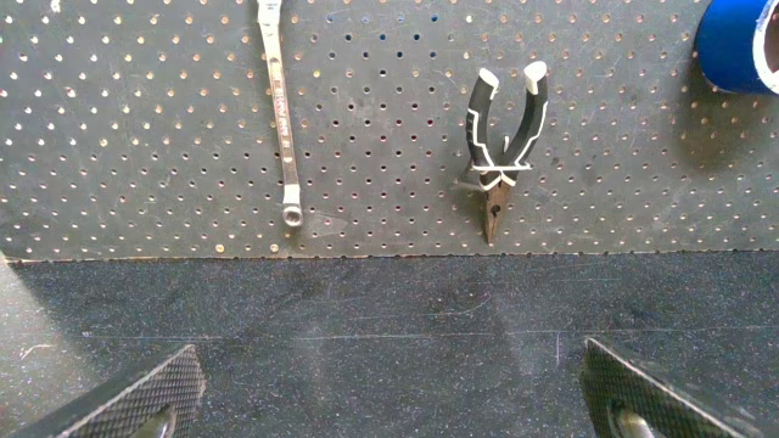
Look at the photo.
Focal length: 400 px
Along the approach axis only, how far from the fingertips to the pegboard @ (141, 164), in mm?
approximately 238 mm
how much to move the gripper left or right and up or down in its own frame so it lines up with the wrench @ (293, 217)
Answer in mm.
97 mm left and 86 mm down
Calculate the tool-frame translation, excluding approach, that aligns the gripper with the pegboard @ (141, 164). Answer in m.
0.222 m left and 0.034 m down
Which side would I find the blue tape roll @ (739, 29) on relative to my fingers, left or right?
right
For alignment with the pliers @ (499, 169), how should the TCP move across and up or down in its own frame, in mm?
78 mm right and 28 mm down
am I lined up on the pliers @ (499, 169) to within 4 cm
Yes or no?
no
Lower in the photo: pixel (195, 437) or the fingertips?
pixel (195, 437)
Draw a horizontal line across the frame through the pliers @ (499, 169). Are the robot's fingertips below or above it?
below
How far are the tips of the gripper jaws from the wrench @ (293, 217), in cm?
approximately 28.2 cm
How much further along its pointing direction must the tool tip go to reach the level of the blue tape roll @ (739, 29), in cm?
approximately 24.9 cm
